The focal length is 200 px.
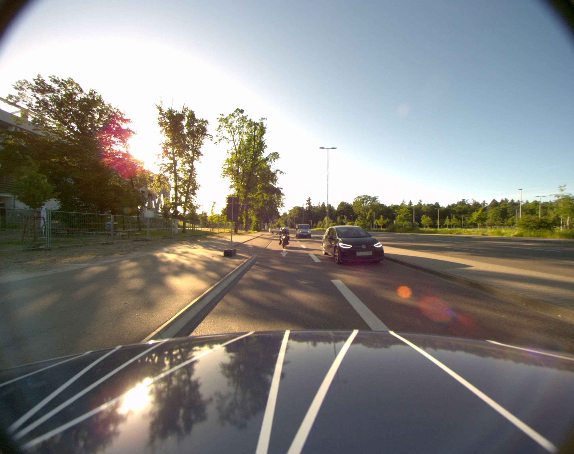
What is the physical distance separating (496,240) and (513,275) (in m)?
18.0

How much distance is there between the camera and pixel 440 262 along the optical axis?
7836 mm

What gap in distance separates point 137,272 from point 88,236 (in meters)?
20.2

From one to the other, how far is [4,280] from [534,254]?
20.6 metres

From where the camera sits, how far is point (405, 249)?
43.1 ft

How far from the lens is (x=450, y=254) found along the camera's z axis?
35.1ft

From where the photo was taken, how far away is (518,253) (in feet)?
35.4

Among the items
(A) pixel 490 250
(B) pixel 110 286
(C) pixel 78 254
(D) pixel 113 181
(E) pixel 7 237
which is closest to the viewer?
(B) pixel 110 286

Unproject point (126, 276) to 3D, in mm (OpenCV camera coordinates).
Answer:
(-4930, 1457, 6157)

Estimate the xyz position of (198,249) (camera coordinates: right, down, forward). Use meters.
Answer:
(-5.87, 1.35, 13.27)

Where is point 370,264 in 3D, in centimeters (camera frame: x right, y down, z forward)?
(343, 148, 841)

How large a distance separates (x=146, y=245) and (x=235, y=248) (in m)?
6.11

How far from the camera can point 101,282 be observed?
5.46 m

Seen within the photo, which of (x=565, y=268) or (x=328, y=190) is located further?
(x=328, y=190)

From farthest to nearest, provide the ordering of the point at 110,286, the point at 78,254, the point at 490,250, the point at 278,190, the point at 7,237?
the point at 278,190 > the point at 7,237 > the point at 490,250 > the point at 78,254 > the point at 110,286

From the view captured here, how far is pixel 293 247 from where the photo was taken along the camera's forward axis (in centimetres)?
1625

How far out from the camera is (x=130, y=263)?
27.2 ft

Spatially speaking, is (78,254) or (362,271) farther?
(78,254)

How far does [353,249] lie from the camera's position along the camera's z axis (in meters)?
7.89

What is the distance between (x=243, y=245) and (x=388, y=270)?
1283 cm

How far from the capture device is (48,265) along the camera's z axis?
7450mm

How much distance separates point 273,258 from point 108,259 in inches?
294

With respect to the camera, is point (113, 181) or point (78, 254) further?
point (113, 181)
